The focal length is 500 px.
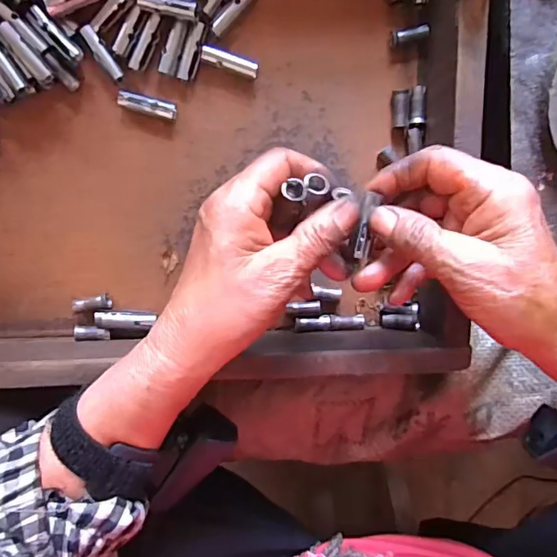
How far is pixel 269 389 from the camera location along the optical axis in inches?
14.72

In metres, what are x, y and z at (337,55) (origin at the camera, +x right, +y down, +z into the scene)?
(0.040, -0.149, 0.337)

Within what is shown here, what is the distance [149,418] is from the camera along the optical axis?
25.7 cm

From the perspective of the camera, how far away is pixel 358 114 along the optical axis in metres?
0.341

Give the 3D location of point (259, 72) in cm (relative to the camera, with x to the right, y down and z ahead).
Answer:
(-1.3, -13.7, 33.6)

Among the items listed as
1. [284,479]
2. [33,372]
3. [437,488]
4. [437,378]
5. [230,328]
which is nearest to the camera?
[230,328]

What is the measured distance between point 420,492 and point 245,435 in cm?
54.4

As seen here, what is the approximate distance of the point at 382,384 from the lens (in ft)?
1.208

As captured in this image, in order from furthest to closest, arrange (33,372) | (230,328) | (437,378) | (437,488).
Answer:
1. (437,488)
2. (437,378)
3. (33,372)
4. (230,328)

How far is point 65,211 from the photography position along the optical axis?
34.7 cm

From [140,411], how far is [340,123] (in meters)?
0.224

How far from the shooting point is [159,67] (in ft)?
1.064

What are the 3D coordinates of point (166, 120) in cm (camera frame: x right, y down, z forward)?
(-7.5, -10.6, 33.7)

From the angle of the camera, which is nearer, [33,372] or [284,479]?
[33,372]

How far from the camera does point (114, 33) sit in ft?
1.048

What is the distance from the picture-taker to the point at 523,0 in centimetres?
30.3

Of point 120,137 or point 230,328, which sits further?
point 120,137

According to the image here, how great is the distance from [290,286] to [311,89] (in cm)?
16.0

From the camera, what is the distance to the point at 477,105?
293 mm

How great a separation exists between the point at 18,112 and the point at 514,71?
1.047 feet

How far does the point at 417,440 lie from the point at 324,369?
0.372 ft

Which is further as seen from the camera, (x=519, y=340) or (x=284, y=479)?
(x=284, y=479)

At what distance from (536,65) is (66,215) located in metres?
0.319
